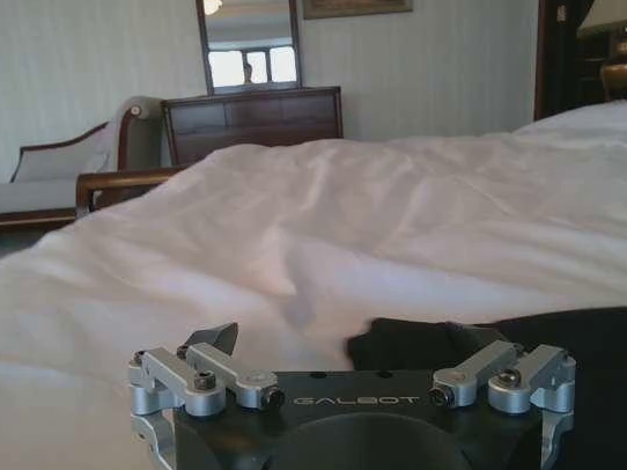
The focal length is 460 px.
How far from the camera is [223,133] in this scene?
2.997 metres

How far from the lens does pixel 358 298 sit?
284 mm

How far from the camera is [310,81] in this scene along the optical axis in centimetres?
339.4

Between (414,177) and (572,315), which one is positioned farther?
(414,177)

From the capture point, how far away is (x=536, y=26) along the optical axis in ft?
11.052

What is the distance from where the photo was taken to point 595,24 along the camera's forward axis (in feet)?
7.109

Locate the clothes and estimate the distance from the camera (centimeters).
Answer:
[594, 373], 20.7 centimeters

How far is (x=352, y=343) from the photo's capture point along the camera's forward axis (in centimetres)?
23.6

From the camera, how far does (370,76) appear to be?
341.0cm

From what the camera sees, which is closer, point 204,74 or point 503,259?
point 503,259

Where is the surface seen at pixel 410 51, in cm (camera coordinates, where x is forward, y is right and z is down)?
(337.4, 72.6, -137.7)

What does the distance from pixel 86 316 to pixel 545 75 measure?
12.492ft

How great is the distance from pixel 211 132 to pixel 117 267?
2.818 meters

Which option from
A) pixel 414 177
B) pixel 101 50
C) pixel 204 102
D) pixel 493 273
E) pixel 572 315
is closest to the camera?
pixel 572 315

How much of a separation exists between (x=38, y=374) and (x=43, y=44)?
3802mm

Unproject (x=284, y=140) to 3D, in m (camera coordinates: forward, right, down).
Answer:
(3.018, -0.194, -0.627)

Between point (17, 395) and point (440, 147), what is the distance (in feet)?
3.478

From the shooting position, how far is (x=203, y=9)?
3187mm
